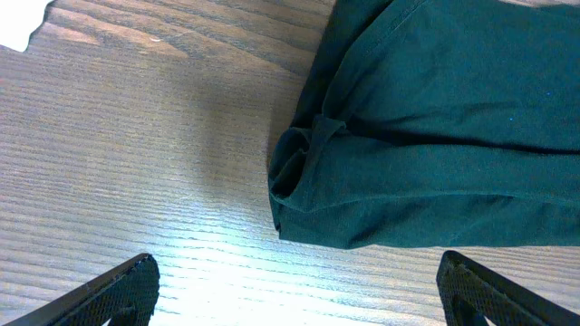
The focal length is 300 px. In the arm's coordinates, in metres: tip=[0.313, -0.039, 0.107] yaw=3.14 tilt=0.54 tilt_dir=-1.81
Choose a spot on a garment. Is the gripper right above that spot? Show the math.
Garment: pixel (426, 157)
Where the gripper would land: (267, 221)
Offset right in the picture ≈ 0.114 m
Offset up in the picture ≈ 0.047 m
Picture right, in the arm's axes = (cos(yaw), sin(yaw)) = (cos(3.14), sin(3.14)) = (-1.000, 0.002)
Picture up, in the arm's axes = (-sin(yaw), cos(yaw)) = (-0.002, -1.000)
Move = offset right × picture right + offset up × picture up = 0.114 × (-1.000, 0.002) + 0.047 × (-0.002, -1.000) = (-0.114, -0.047) m
New position = tip + move = (0.313, -0.039) + (-0.114, -0.047) = (0.199, -0.086) m
Length of the move = √((-0.114)² + (-0.047)²) = 0.123 m
Lined up (within 0.02 m)? 0.123 ≥ 0.02, so no
